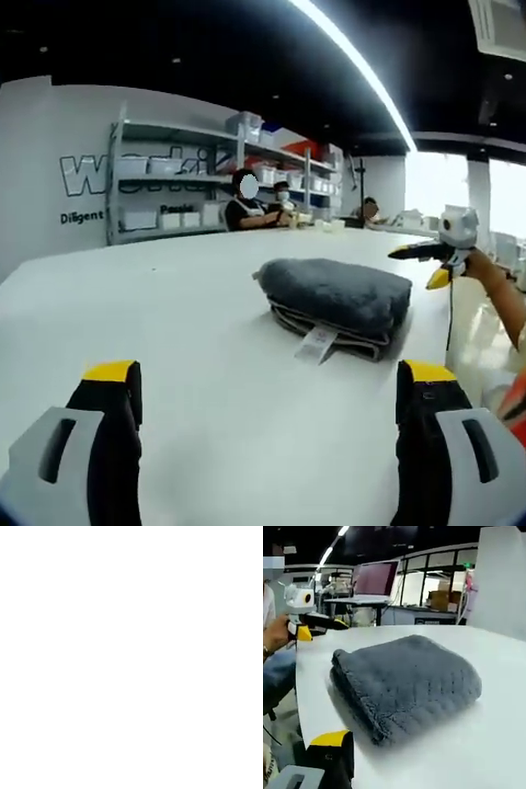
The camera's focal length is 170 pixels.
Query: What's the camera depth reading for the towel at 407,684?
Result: 17.7 centimeters
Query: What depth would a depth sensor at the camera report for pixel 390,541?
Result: 79.3 centimeters
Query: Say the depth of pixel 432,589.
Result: 429.2 centimeters
